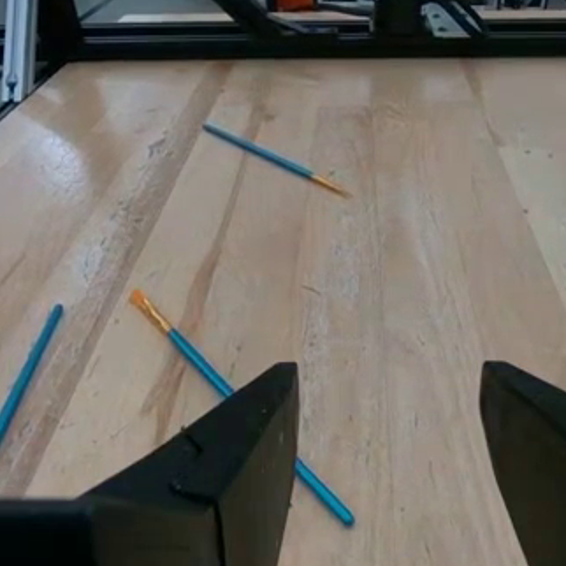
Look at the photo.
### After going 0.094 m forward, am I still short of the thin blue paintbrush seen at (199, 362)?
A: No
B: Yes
B

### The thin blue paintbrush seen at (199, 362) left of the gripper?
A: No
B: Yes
B

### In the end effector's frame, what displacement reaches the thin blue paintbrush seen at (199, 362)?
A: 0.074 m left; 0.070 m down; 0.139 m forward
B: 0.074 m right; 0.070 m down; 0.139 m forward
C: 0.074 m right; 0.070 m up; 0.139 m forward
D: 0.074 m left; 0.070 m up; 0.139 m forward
A

